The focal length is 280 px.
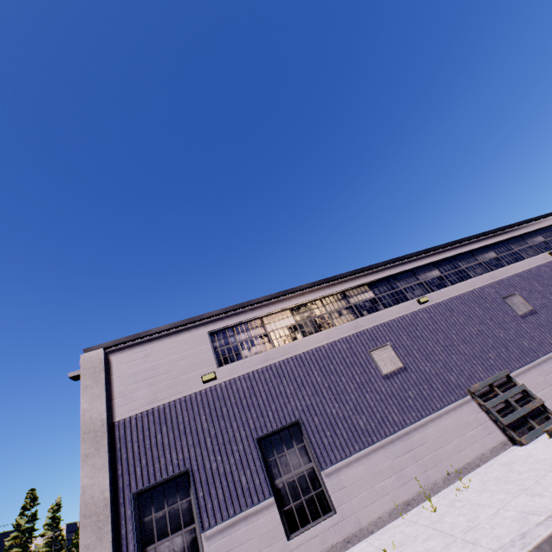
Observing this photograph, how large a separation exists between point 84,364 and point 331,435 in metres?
8.42

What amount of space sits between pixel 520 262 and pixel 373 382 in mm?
10981

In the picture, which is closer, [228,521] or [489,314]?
[228,521]

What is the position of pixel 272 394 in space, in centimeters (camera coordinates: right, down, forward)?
(-12, 403, 932)

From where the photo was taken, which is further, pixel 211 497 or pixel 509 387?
pixel 509 387

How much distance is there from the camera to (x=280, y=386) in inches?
374

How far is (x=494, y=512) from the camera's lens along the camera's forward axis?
542cm

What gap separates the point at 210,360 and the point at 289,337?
10.2 feet

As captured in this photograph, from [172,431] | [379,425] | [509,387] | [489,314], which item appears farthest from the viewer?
[489,314]

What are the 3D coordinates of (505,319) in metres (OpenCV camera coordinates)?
(9.91, 1.91, 11.94)

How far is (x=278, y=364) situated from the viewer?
9.96 m

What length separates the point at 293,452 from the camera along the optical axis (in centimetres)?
847

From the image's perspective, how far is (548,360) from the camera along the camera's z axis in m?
10.9

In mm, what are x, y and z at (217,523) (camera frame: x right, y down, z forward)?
(-1515, 6493, 7209)

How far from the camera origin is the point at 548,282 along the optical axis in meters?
13.5

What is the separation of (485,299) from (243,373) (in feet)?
36.9

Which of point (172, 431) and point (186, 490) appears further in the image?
point (172, 431)

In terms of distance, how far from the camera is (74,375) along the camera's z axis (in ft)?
45.3

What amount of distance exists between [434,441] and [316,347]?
15.3 ft

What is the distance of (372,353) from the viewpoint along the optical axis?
10.5m

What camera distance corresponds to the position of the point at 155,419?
859 centimetres

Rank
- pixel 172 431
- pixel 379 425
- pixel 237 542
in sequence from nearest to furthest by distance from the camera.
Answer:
1. pixel 237 542
2. pixel 172 431
3. pixel 379 425

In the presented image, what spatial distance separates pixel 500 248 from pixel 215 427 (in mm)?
16541
